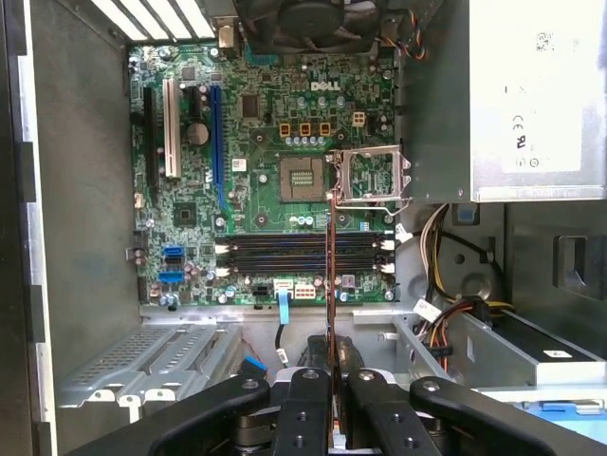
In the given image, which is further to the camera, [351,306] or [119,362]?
[351,306]

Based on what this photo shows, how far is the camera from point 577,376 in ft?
0.691

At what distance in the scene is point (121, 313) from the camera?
0.331 metres

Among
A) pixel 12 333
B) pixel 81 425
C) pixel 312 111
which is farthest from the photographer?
pixel 312 111

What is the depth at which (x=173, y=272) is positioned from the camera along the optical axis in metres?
0.352

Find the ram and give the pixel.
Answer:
[331,275]

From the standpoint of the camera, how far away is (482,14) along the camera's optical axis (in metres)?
0.200

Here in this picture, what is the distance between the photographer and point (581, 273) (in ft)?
0.690

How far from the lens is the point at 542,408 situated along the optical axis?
0.685 feet

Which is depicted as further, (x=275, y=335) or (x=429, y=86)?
(x=275, y=335)

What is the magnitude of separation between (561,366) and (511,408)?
0.153 m

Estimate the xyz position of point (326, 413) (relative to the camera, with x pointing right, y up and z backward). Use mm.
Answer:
(5, -44, -91)

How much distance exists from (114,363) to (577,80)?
0.347 meters

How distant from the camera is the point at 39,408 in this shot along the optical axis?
207 mm

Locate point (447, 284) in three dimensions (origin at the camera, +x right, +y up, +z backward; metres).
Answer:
(0.139, -0.051, -0.365)

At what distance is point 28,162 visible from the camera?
19.8 centimetres

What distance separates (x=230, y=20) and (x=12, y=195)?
0.214 meters

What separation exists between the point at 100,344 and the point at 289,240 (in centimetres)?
17.8
